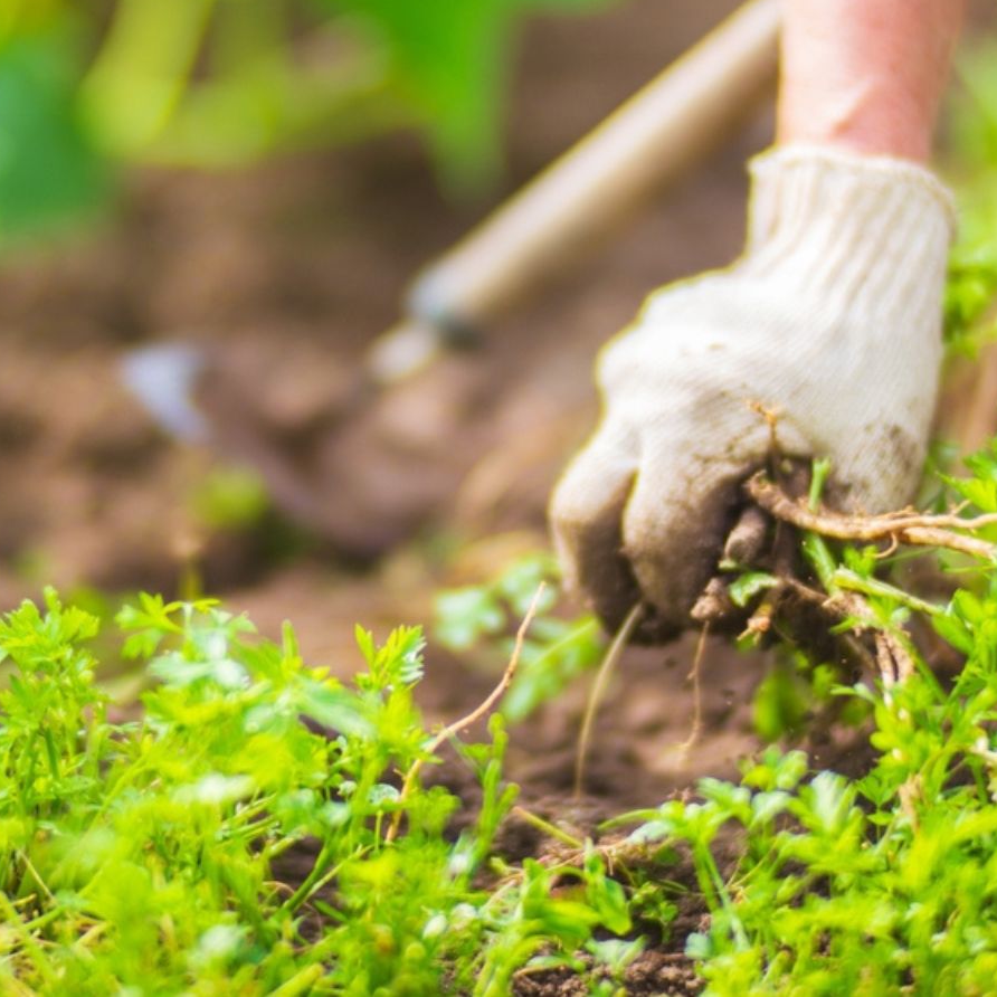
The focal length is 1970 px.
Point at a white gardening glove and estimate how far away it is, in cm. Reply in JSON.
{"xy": [752, 366], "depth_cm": 66.9}
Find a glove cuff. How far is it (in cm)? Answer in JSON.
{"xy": [853, 228], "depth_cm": 68.9}
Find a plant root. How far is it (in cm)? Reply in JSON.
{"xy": [889, 525], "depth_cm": 62.3}
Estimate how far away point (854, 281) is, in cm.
69.0
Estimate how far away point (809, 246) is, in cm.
69.9
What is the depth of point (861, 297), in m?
0.69
